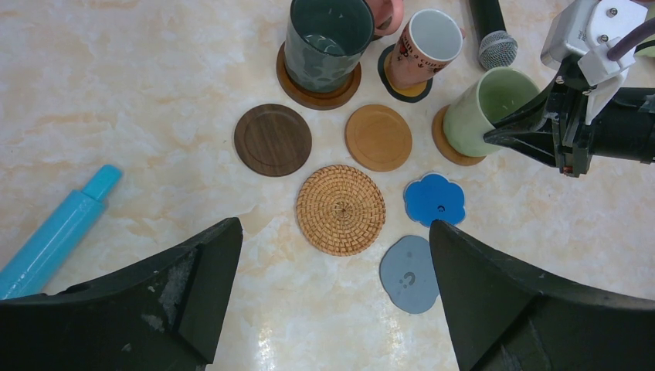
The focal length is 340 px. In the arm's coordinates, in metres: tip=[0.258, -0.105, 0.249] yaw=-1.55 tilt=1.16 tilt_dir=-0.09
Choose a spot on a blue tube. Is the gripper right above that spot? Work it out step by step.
Blue tube: at (28, 272)
Spot straight below the gripper: (281, 260)
Error right in the picture ≈ -0.219 m
Error up in the picture ≈ -0.016 m
Picture right, in the arm's axes = (cos(yaw), sin(yaw)) = (cos(-1.55), sin(-1.55)) = (0.021, -1.000)
Picture up, in the arm's axes = (-sin(yaw), cos(yaw)) = (1.000, 0.021)
Move = error right · picture right + error up · picture up = -0.219 · (0.021, -1.000) + (-0.016) · (1.000, 0.021) = (-0.021, 0.219) m
Goal = tip + move = (0.258, -0.105) + (-0.021, 0.219) = (0.237, 0.114) m
Length of the move = √((-0.021)² + 0.219²) = 0.220 m
Lined up (within 0.02 m)? 0.220 ≥ 0.02, so no
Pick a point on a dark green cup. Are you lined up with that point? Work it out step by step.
Dark green cup: at (330, 23)
Spot straight below the gripper: (281, 260)
Error right in the picture ≈ 0.040 m
Error up in the picture ≈ 0.268 m
Picture right, in the arm's axes = (cos(yaw), sin(yaw)) = (cos(-1.55), sin(-1.55)) = (0.021, -1.000)
Picture up, in the arm's axes = (-sin(yaw), cos(yaw)) = (1.000, 0.021)
Move = error right · picture right + error up · picture up = 0.040 · (0.021, -1.000) + 0.268 · (1.000, 0.021) = (0.269, -0.034) m
Goal = tip + move = (0.258, -0.105) + (0.269, -0.034) = (0.527, -0.139) m
Length of the move = √(0.269² + (-0.034)²) = 0.271 m
Lined up (within 0.02 m)? 0.271 ≥ 0.02, so no
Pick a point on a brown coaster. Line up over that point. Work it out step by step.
Brown coaster: at (340, 204)
Spot straight below the gripper: (281, 260)
Error right in the picture ≈ 0.065 m
Error up in the picture ≈ 0.066 m
Picture right, in the arm's axes = (cos(yaw), sin(yaw)) = (cos(-1.55), sin(-1.55)) = (0.021, -1.000)
Picture up, in the arm's axes = (-sin(yaw), cos(yaw)) = (1.000, 0.021)
Move = error right · picture right + error up · picture up = 0.065 · (0.021, -1.000) + 0.066 · (1.000, 0.021) = (0.067, -0.064) m
Goal = tip + move = (0.258, -0.105) + (0.067, -0.064) = (0.325, -0.169) m
Length of the move = √(0.067² + (-0.064)²) = 0.093 m
Lined up before the move (within 0.02 m)? 0.093 ≥ 0.02, so no
